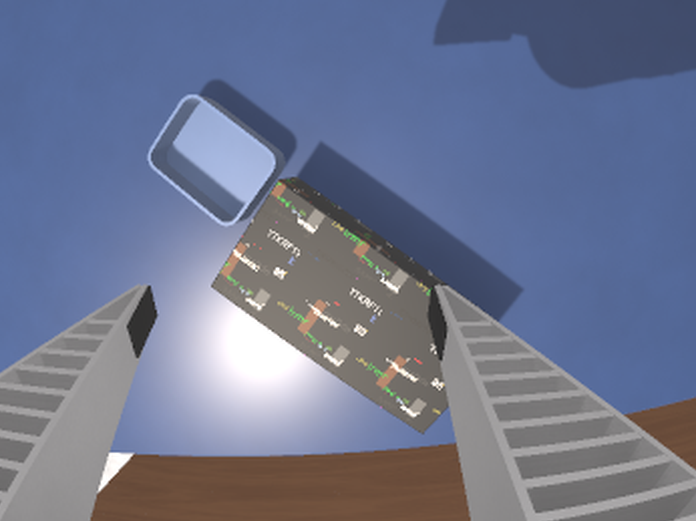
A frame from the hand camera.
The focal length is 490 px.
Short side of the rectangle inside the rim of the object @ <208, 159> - 2.1 inches
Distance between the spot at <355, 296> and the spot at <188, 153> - 6.1 inches
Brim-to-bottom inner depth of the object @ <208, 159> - 0.9 inches
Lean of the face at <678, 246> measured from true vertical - 90 degrees
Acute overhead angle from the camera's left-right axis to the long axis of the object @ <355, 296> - 35 degrees
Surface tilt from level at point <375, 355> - 0 degrees
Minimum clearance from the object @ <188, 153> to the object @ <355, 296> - 0.4 inches
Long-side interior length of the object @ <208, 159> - 2.9 inches
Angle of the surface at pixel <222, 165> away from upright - 90 degrees
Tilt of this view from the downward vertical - 14 degrees
